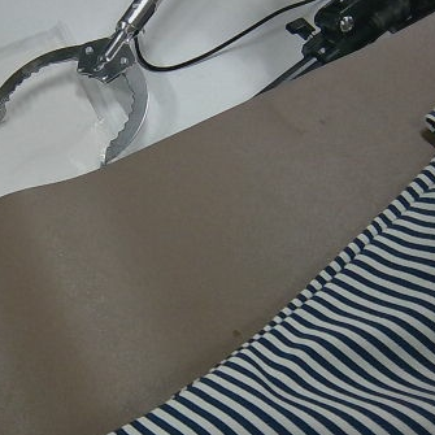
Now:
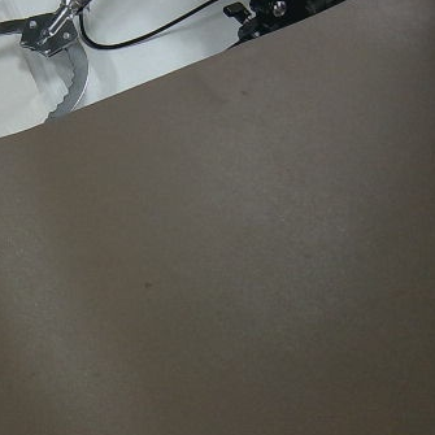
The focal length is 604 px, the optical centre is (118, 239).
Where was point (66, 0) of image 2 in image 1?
[122, 24]
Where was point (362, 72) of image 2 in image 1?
out of view
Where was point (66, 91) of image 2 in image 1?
[126, 118]
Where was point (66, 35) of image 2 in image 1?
[123, 60]
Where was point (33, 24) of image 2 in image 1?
[89, 49]
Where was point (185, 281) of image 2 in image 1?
[275, 328]
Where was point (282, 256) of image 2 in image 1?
[378, 299]
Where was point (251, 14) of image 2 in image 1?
[315, 30]
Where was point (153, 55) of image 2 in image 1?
[213, 75]
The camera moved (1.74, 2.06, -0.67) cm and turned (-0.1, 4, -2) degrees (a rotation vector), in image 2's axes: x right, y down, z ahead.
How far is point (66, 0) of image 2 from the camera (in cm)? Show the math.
Match in image 1: (122, 24)
Lens distortion: small
With the camera's turn undone = (122, 24) rotated by (0.1, -4, 2) degrees = (87, 22)
Parallax in y = 22 - 0 = 22 px
Pixels from centre = 22 - 239 = -217 px
Depth = (focal length * move down - pixels from centre * move ahead) / parallax = (604 * 2.06 - (-217) * (-0.67)) / 22 = (1244.24 - 145.39) / 22 = 1098.85 / 22 = 49.9 cm
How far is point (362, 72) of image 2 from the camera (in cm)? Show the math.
Match in image 1: out of view, so can't triangulate
Depth by eye ~ 32.0 cm
